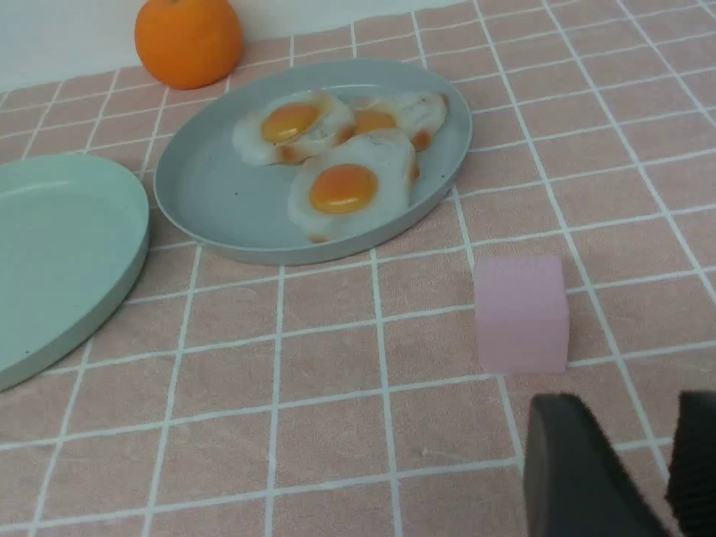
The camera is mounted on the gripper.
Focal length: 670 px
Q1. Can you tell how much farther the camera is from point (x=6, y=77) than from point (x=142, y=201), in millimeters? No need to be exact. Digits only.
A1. 182

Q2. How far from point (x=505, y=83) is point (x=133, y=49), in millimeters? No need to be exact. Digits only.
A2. 311

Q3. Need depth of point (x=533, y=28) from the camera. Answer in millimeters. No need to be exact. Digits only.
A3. 487

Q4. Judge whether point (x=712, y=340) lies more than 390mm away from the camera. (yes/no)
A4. no

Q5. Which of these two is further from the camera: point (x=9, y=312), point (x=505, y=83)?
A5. point (x=505, y=83)

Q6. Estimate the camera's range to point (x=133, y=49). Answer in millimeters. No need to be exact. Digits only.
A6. 562

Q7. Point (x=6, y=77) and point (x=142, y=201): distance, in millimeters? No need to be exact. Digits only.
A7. 278

